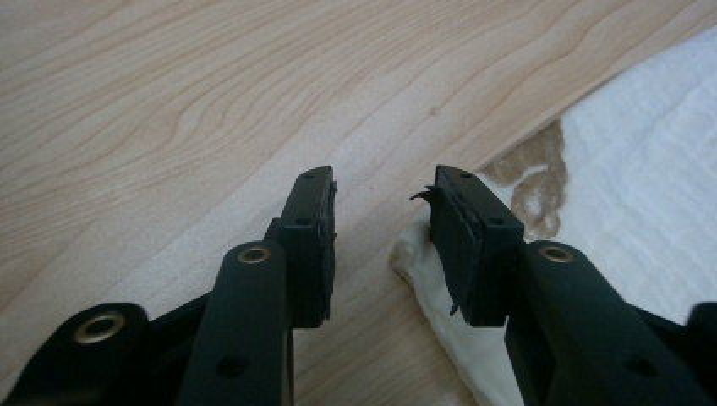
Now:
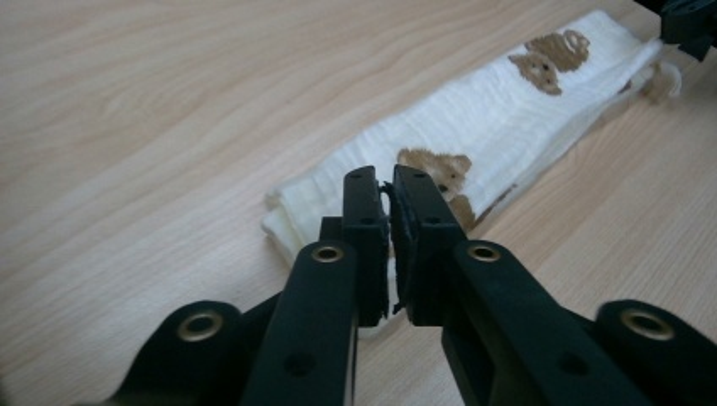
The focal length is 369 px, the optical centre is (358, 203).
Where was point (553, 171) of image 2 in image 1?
out of view
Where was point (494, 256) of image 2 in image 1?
on the gripper
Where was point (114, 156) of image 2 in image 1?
[193, 208]
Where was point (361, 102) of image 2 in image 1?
[541, 110]
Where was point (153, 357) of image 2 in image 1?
on the gripper
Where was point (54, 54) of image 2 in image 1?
[110, 45]
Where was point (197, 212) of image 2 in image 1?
hidden
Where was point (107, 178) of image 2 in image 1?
[186, 247]
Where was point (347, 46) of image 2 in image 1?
[506, 16]
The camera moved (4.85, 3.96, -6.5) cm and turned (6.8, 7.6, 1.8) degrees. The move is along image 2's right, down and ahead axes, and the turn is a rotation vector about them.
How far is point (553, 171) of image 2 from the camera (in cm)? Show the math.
In image 1: out of view, so can't triangulate
Depth by eye: about 20.9 cm
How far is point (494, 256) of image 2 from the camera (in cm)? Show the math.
In image 1: it moves with the camera, so can't triangulate
Depth by eye: about 7.5 cm
